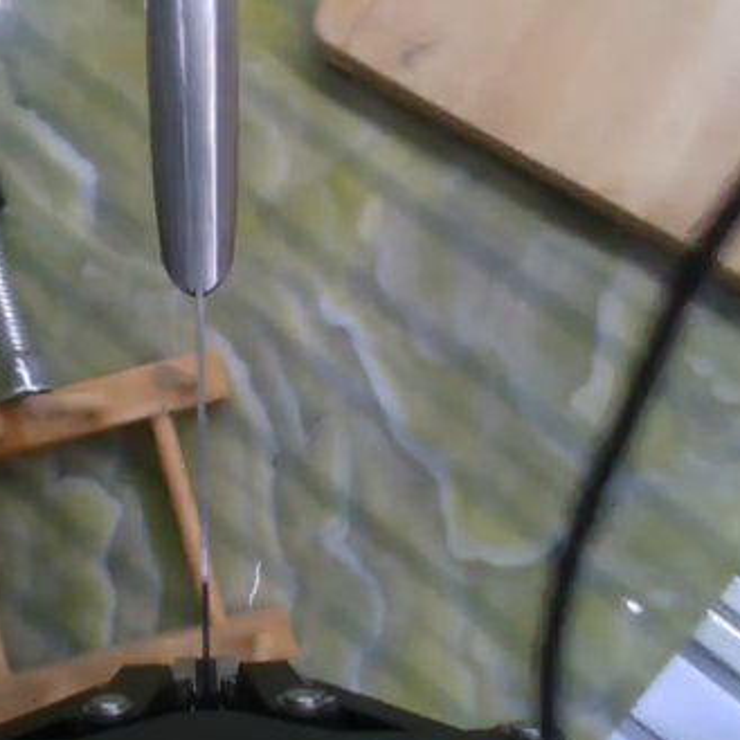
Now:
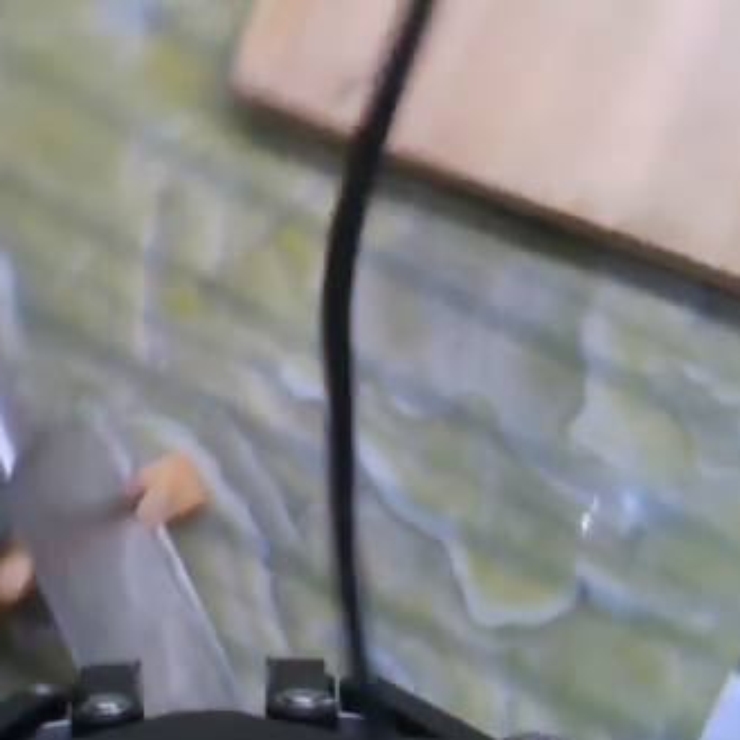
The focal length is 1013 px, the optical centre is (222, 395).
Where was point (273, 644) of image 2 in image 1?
[266, 536]
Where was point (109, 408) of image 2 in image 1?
[161, 302]
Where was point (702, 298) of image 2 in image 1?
[717, 297]
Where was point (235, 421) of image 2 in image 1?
[267, 335]
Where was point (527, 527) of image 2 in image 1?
[513, 477]
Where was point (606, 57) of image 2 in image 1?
[665, 61]
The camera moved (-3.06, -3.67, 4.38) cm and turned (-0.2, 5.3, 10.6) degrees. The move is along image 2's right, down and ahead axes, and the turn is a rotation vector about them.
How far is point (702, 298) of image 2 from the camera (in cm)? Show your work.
In image 1: (717, 297)
Lens distortion: small
With the camera's turn undone = (717, 297) rotated by (0.2, -5.3, -10.6) degrees = (581, 220)
Disparity in x = 581 − 702 = -121 px
Pixels from centre = 581 − 222 = 359 px
Depth = (focal length × move right − pixels from centre × move ahead) / disparity = (1013 × (-3.06) − 359 × 4.38) / (-121) = (-3099.78 − 1572.42) / (-121) = -4672.2 / (-121) = 38.6 cm
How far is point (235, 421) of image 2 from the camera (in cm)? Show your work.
In image 1: (267, 335)
Lens distortion: small
With the camera's turn undone = (267, 335) rotated by (0.2, -5.3, -10.6) degrees = (162, 333)
Disparity in y = 333 − 421 = -88 px
Pixels from centre = 333 − 395 = -62 px
Depth = (focal length × move down − pixels from centre × move ahead) / disparity = (1013 × (-3.67) − (-62) × 4.38) / (-88) = (-3717.71 − (-271.56)) / (-88) = -3446.15 / (-88) = 39.2 cm
